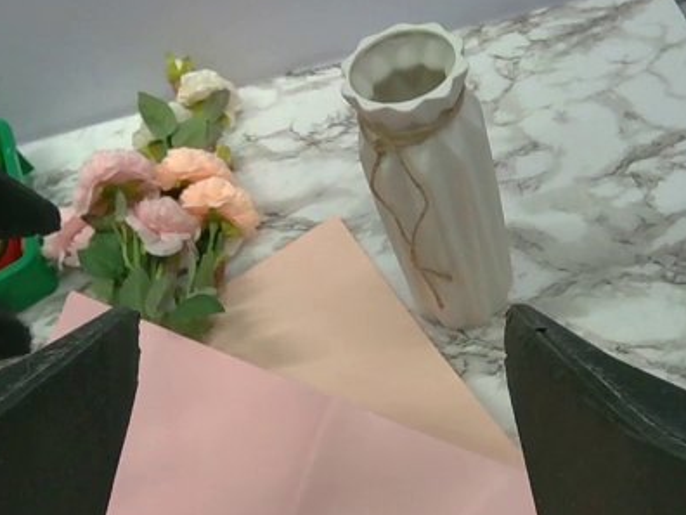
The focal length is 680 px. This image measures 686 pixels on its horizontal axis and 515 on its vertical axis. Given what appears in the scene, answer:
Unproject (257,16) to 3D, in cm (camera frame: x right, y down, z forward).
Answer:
(-9.2, -25.7, 71.6)

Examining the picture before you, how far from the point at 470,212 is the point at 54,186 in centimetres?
54.1

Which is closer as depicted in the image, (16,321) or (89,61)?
(16,321)

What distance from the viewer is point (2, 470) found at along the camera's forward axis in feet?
0.301

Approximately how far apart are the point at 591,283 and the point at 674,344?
7.5 cm

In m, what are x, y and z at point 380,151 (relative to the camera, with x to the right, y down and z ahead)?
(0.021, -0.060, 0.385)

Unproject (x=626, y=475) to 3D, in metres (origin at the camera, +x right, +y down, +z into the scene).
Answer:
(0.035, 0.027, 0.085)

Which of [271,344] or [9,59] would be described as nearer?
[271,344]

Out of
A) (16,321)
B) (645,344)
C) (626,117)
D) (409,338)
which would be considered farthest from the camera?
(626,117)

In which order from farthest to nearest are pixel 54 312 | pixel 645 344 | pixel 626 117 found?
pixel 54 312, pixel 626 117, pixel 645 344

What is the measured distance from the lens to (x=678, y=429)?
0.080 meters

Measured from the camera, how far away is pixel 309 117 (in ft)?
2.379

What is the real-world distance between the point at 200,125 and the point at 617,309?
0.436m

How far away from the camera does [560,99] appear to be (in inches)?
25.27

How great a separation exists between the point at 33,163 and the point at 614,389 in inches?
32.96

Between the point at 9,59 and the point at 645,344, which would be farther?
the point at 9,59

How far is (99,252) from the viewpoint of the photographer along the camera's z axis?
0.596 metres

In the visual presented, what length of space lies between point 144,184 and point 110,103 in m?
0.252

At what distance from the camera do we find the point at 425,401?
1.689ft

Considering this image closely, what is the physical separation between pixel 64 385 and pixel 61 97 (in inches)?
30.22

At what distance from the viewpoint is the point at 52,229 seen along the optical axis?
290 mm

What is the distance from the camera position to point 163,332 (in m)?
0.521

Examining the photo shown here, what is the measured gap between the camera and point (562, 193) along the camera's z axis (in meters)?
0.583
